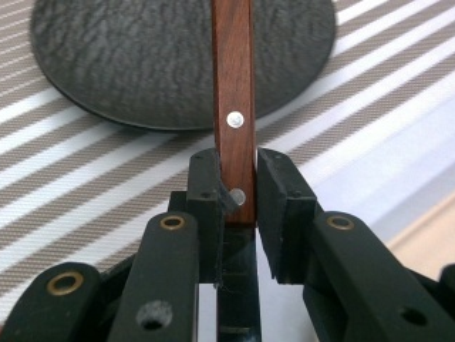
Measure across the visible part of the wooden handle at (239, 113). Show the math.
Real size ≈ 1.3 cm
Endpoints: (215, 114), (253, 113)
Apparent size = √((253 - 215)² + (114 - 113)²) = 38 px
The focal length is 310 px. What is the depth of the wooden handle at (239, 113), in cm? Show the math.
Distance from the camera = focal length × real size / apparent size = 310 × 1.3 / 38 = 10.6 cm
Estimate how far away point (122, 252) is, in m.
0.162
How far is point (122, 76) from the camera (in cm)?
19.8
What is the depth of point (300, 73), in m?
0.191
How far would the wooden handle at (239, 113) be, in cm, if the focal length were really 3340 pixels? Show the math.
Distance from the camera = focal length × real size / apparent size = 3340 × 1.3 / 38 = 114.3 cm
